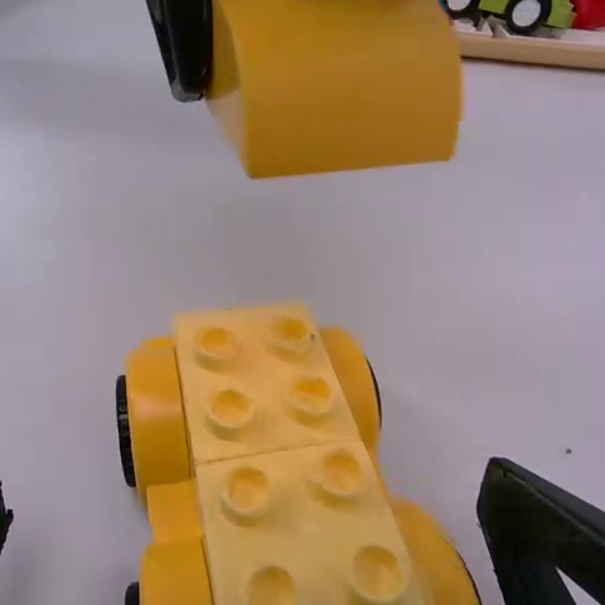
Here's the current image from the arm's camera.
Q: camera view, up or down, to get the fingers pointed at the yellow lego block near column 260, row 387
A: up
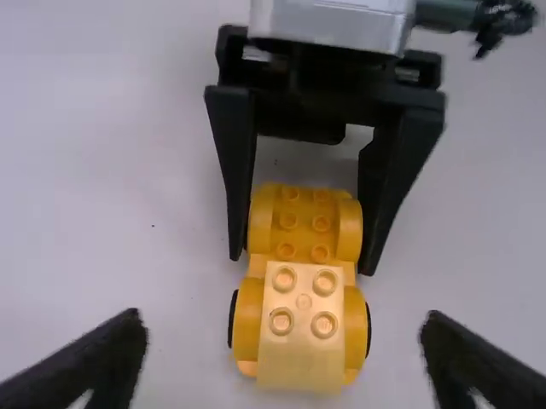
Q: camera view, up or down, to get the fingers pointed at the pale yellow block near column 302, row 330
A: down
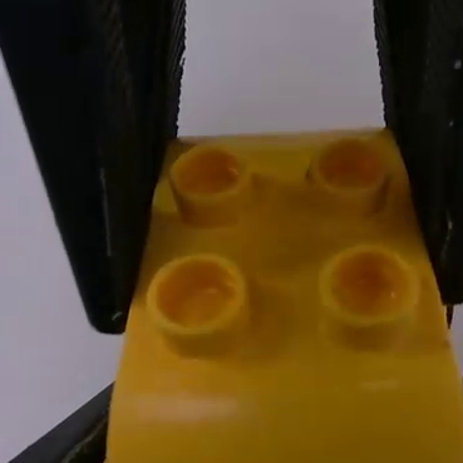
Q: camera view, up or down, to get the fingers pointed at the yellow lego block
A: up
